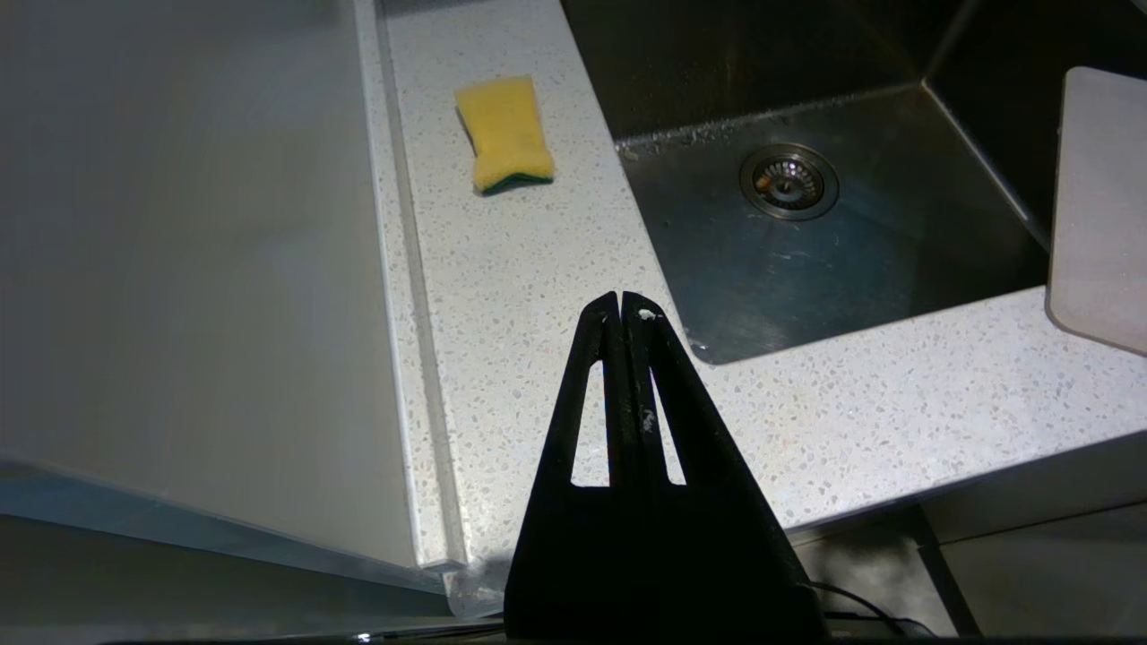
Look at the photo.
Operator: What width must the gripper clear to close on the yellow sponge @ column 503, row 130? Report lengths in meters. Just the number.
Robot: 0.052
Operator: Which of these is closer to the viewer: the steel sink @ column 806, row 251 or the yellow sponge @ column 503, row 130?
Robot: yellow sponge
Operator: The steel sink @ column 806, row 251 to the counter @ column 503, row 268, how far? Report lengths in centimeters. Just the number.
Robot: 41.3
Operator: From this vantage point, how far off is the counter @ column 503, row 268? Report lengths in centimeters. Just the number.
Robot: 38.1
